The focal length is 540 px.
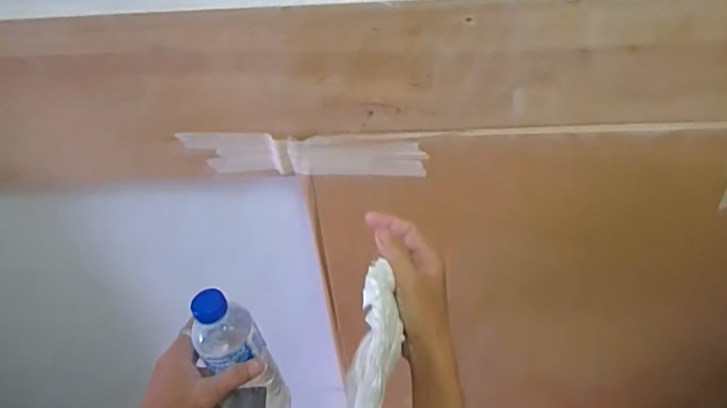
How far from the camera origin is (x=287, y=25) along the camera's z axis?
54.7cm

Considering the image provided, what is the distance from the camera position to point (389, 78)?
0.565 metres

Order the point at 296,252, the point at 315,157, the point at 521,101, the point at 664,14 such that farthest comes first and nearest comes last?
the point at 296,252, the point at 315,157, the point at 521,101, the point at 664,14

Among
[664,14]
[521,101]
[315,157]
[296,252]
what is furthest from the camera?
[296,252]

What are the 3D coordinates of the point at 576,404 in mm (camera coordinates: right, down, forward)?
(340, 321, 867)

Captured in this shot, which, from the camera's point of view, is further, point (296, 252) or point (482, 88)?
point (296, 252)

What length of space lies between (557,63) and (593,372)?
0.528 metres

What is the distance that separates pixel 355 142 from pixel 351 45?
0.122 meters

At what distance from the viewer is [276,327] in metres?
1.098

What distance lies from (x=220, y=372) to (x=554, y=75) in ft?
1.476

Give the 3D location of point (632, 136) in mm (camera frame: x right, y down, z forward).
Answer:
(308, -78, 606)

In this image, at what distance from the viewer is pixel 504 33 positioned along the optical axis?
51.8 cm

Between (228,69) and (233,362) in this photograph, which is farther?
(228,69)

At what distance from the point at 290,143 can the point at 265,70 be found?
91 millimetres

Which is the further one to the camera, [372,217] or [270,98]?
[270,98]

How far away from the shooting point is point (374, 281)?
1.483ft

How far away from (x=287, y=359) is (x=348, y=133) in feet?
2.108

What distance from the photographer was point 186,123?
632mm

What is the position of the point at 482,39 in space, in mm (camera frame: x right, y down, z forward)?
(118, -164, 522)

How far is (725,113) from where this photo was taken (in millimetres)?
567

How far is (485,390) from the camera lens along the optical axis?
92.3cm

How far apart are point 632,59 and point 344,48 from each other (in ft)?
0.963

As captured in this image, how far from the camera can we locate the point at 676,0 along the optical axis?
48.7cm
